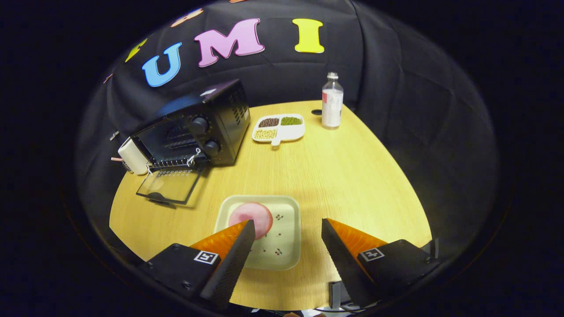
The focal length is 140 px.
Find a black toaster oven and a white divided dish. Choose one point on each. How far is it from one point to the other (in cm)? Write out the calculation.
Black toaster oven: pixel (198, 127), depth: about 23.5 cm
White divided dish: pixel (299, 132), depth: about 39.4 cm
Gap in the image plane: about 20.9 cm
Depth gap = 39.4 - 23.5 = 15.9 cm
Straight-line distance = sqrt(gap in the image plane^2 + depth gap^2) = sqrt(20.9^2 + 15.9^2) = 26.3 cm
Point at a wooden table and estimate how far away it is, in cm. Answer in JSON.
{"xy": [343, 176], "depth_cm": 28.0}
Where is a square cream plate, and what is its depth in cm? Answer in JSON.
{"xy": [288, 229], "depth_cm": 21.6}
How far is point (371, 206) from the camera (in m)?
0.224
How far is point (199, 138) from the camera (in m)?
0.269
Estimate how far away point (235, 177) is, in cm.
31.7
